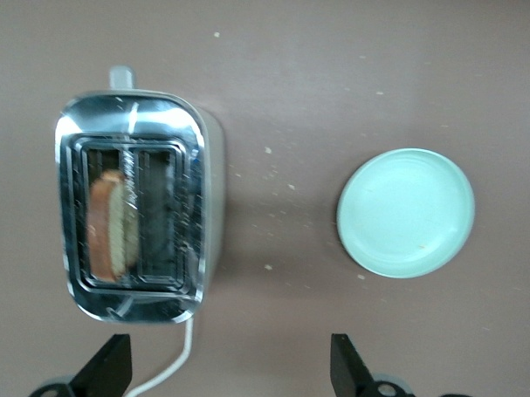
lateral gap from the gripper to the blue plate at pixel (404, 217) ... 0.24 metres to the right.
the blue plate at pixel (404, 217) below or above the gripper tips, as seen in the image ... Above.
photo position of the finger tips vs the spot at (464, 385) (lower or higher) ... Higher.
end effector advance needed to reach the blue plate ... 0.36 metres.
